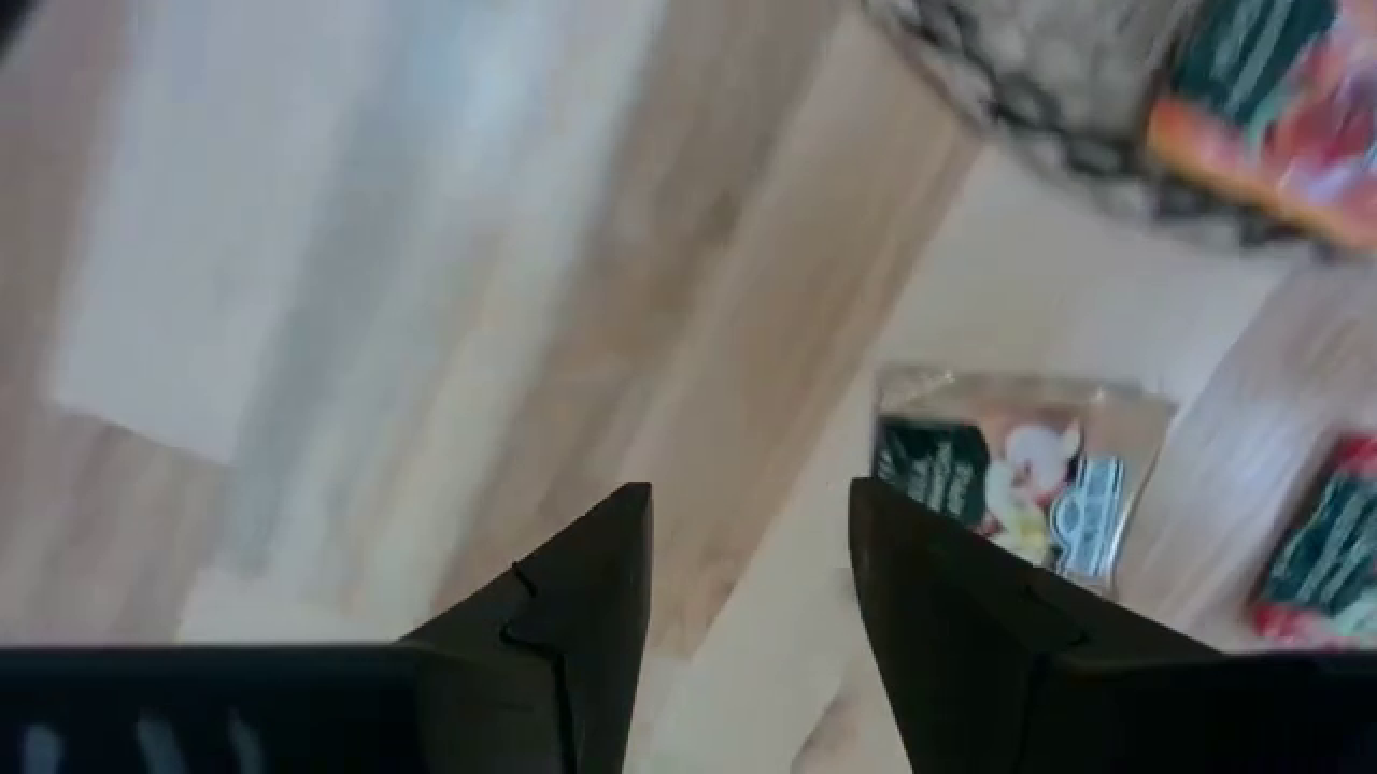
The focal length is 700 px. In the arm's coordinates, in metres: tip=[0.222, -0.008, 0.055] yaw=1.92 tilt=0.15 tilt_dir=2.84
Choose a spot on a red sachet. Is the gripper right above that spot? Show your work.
Red sachet: pixel (1315, 564)
Where the gripper would land: (704, 402)
Gap right in the picture: about 0.190 m
Gap up in the picture: about -0.057 m
Picture right, in the arm's axes = (cos(yaw), sin(yaw)) = (cos(1.92), sin(1.92)) = (-0.342, 0.940)
Picture up, in the arm's axes = (-sin(yaw), cos(yaw)) = (-0.940, -0.342)
Move = gap right * picture right + gap up * picture up = 0.190 * (-0.342, 0.940) + (-0.057) * (-0.940, -0.342) = (-0.011, 0.198) m
Goal = tip + move = (0.222, -0.008) + (-0.011, 0.198) = (0.211, 0.190) m
Distance to move = sqrt((-0.011)^2 + 0.198^2) = 0.198 m
Lined up (within 0.02 m)? 0.198 >= 0.02, so no
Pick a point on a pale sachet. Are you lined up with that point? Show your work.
Pale sachet: pixel (1014, 484)
Where the gripper would land: (704, 402)
Gap right in the picture: about 0.089 m
Gap up in the picture: about -0.027 m
Picture right, in the arm's axes = (cos(yaw), sin(yaw)) = (cos(1.92), sin(1.92)) = (-0.342, 0.940)
Picture up, in the arm's axes = (-sin(yaw), cos(yaw)) = (-0.940, -0.342)
Move = gap right * picture right + gap up * picture up = 0.089 * (-0.342, 0.940) + (-0.027) * (-0.940, -0.342) = (-0.005, 0.093) m
Goal = tip + move = (0.222, -0.008) + (-0.005, 0.093) = (0.217, 0.085) m
Distance to move = sqrt((-0.005)^2 + 0.093^2) = 0.093 m
Lined up (within 0.02 m)? 0.093 >= 0.02, so no
